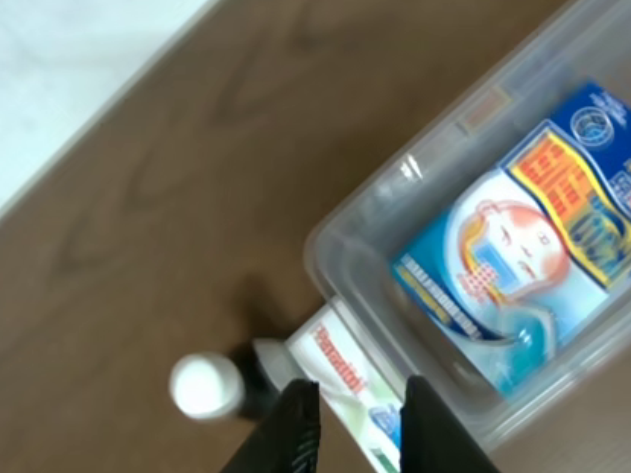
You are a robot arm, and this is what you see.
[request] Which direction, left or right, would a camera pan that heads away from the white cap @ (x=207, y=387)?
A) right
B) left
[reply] A)
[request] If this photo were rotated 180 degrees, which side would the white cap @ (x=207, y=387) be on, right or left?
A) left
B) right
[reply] B)
